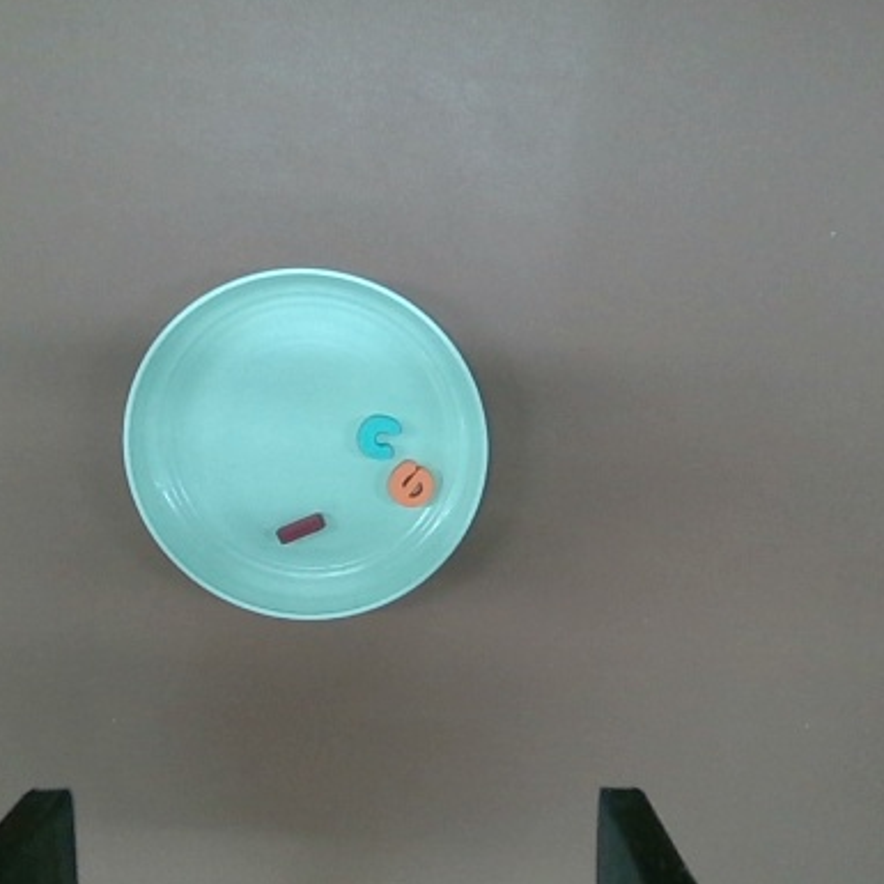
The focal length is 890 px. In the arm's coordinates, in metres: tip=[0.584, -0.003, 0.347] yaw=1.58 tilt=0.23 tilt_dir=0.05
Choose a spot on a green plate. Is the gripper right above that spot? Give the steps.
Green plate: at (228, 416)
Where the gripper would land: (369, 388)
Error right in the picture ~ -0.079 m
Error up in the picture ~ -0.014 m
Picture right, in the arm's axes = (cos(yaw), sin(yaw)) = (cos(1.58), sin(1.58)) = (-0.009, 1.000)
Picture up, in the arm's axes = (-sin(yaw), cos(yaw)) = (-1.000, -0.009)
Move = error right * picture right + error up * picture up = -0.079 * (-0.009, 1.000) + (-0.014) * (-1.000, -0.009) = (0.015, -0.079) m
Target = tip + move = (0.584, -0.003) + (0.015, -0.079) = (0.599, -0.082) m
Distance to move = sqrt(0.015**2 + (-0.079)**2) = 0.080 m
Lined up (within 0.02 m)? 0.080 >= 0.02, so no
